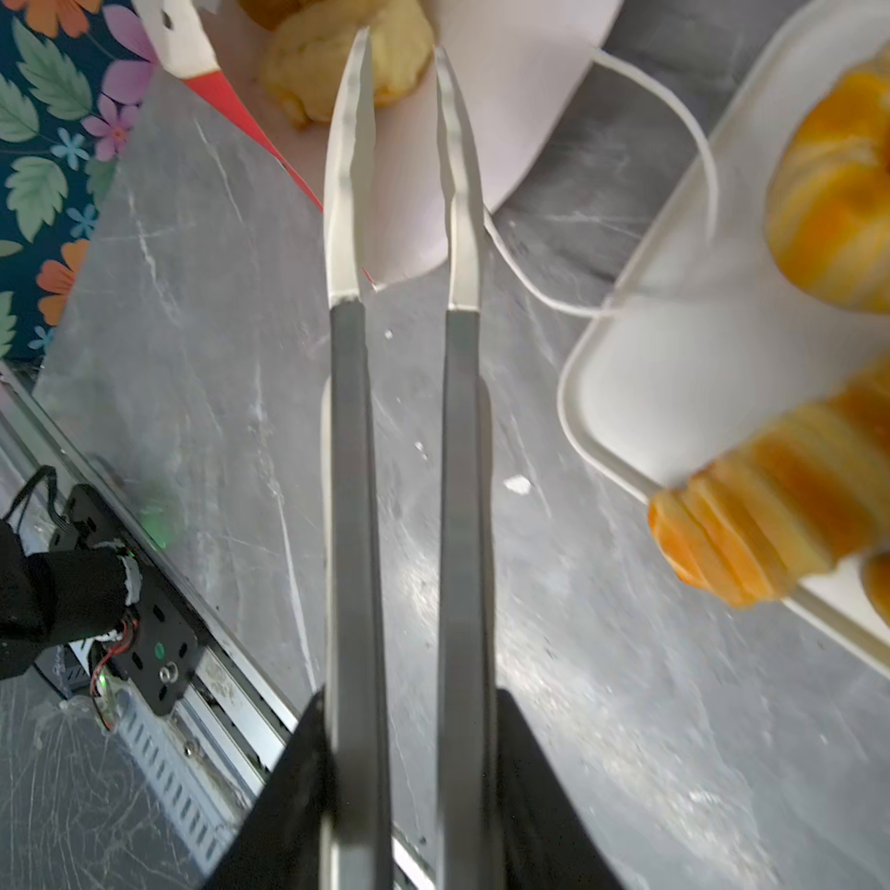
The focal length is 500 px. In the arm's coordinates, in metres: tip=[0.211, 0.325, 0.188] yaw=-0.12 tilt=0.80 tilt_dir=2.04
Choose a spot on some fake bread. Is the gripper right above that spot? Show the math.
Fake bread: at (326, 61)
Going straight down, the gripper lands at: (403, 714)
Error right in the image ≈ -0.103 m
Error up in the image ≈ 0.265 m
Image right, in the arm's axes = (cos(yaw), sin(yaw)) = (cos(-0.12), sin(-0.12)) = (0.993, -0.120)
Image up, in the arm's axes = (-sin(yaw), cos(yaw)) = (0.120, 0.993)
Move = error right * image right + error up * image up = -0.103 * (0.993, -0.120) + 0.265 * (0.120, 0.993) = (-0.070, 0.276) m
New position = tip + move = (0.211, 0.325) + (-0.070, 0.276) = (0.141, 0.601) m
Distance to move = sqrt((-0.070)^2 + 0.276^2) = 0.285 m
Lined up (within 0.02 m)? 0.285 >= 0.02, so no
